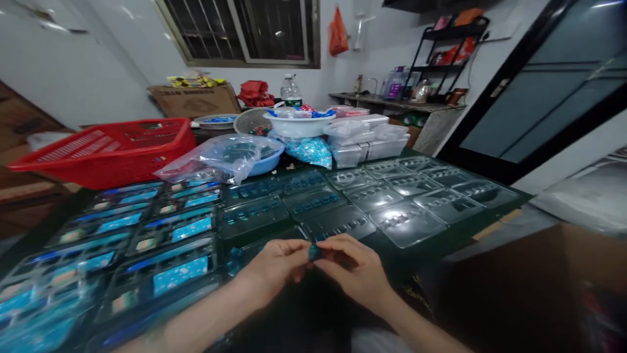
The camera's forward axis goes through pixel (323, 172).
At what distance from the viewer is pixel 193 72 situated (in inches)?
36.65

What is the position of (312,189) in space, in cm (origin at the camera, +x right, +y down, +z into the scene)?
(-3.4, 6.9, 48.0)

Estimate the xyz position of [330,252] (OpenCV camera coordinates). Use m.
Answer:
(0.010, 0.157, 0.230)

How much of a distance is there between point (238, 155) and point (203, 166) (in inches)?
4.28

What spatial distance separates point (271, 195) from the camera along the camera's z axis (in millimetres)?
457

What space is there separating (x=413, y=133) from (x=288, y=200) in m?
1.46

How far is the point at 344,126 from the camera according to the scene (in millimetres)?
562

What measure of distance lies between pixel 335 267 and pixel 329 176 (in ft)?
1.25

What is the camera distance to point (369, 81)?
182.1cm

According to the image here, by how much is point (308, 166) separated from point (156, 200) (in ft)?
1.53

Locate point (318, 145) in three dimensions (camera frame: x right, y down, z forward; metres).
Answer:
(-0.021, -0.137, 0.584)

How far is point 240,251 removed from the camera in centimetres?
30.1

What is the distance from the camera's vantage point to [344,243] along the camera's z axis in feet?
0.70

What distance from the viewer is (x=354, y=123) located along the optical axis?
58.4 centimetres

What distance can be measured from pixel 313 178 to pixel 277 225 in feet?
0.75

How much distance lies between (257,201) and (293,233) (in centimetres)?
16.7

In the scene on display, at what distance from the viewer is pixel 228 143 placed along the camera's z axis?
0.43 m

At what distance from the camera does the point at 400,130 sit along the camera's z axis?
633 millimetres
